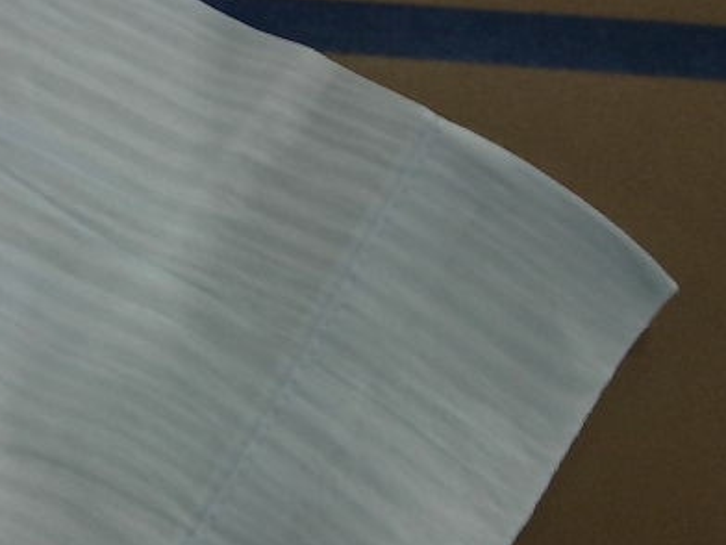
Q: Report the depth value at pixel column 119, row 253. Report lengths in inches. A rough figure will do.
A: 6
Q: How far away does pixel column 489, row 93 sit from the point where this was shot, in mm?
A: 155
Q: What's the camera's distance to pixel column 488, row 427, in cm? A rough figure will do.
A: 16
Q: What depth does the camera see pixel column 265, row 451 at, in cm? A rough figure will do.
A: 16
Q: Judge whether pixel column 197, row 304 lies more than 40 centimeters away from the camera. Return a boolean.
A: False
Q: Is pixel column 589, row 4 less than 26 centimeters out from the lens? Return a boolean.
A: True
